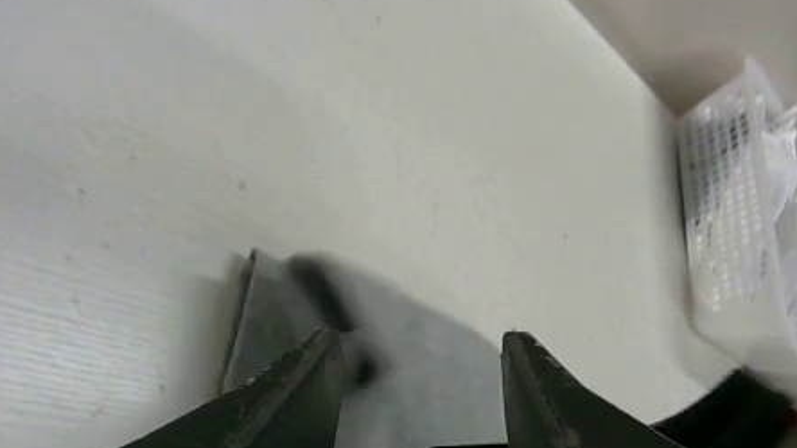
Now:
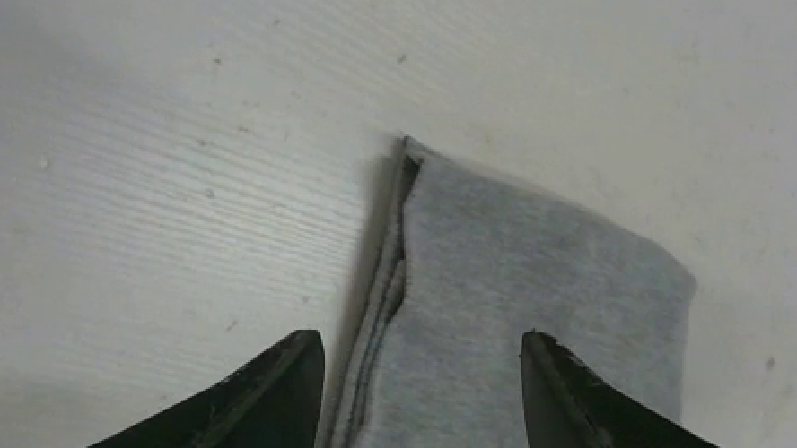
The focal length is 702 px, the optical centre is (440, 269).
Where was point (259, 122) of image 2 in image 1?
[118, 240]
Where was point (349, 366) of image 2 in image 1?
hidden
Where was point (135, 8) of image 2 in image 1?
[9, 149]
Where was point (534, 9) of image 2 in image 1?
[352, 145]
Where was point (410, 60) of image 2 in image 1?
[248, 186]
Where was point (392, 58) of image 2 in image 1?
[233, 185]
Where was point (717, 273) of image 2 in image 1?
hidden
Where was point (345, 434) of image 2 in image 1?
out of view
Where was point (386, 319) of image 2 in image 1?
hidden
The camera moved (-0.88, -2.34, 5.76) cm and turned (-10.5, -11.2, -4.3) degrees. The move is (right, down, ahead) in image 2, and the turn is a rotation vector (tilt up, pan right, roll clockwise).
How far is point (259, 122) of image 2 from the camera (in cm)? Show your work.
Match in image 1: (118, 240)
Lens distortion: small
With the camera's turn undone = (118, 240) rotated by (10.5, 11.2, 4.3) degrees = (274, 96)
Shift in y = 96 - 122 = -26 px
Pixels from centre = 96 - 269 = -173 px
Depth = (focal length * move down - pixels from centre * move ahead) / shift = (702 * (-2.34) - (-173) * 5.76) / (-26) = (-1642.68 - (-996.48)) / (-26) = -646.2 / (-26) = 24.9 cm
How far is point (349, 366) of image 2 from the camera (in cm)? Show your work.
Match in image 1: hidden, so can't triangulate
Depth ≈ 26.1 cm
